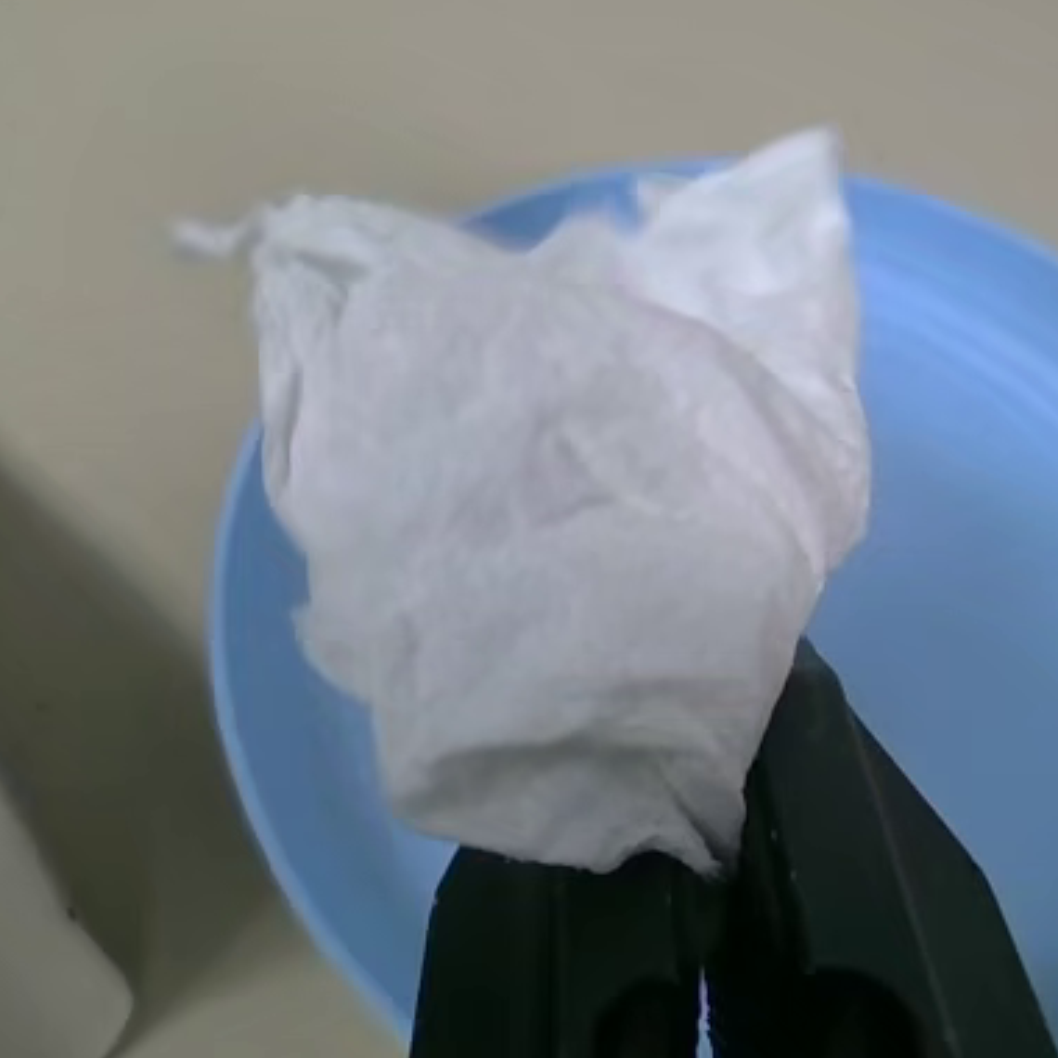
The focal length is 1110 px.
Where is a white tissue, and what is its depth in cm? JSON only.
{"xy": [566, 469], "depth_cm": 6.8}
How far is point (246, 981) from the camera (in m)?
0.172
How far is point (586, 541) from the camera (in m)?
0.066
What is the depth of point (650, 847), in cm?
6.4
